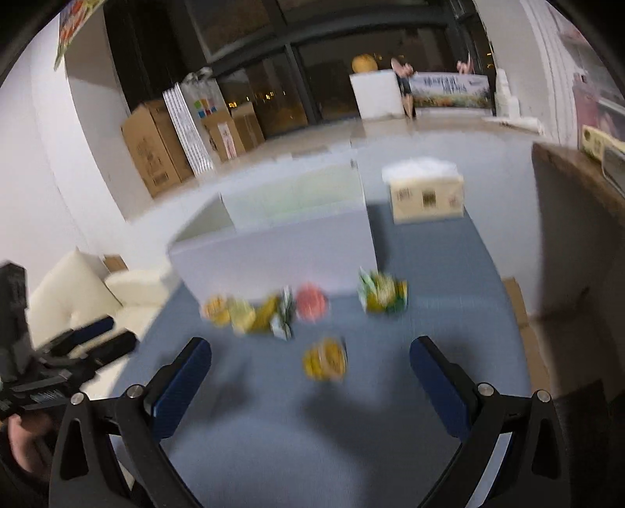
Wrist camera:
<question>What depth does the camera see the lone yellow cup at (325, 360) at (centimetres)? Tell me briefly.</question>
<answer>22.6 centimeters or so.</answer>
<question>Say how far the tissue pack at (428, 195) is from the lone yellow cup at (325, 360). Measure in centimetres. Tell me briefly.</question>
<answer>Roughly 30.3 centimeters.</answer>
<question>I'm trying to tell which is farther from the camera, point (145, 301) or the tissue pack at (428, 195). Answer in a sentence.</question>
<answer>It's point (145, 301).</answer>
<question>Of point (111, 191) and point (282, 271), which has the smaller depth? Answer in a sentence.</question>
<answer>I'd say point (282, 271).</answer>
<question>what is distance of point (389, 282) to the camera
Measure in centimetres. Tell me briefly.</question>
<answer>Depth: 25.4 centimeters.</answer>
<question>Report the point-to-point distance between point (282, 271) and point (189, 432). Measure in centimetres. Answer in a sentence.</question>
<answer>My estimate is 22.8 centimeters.</answer>
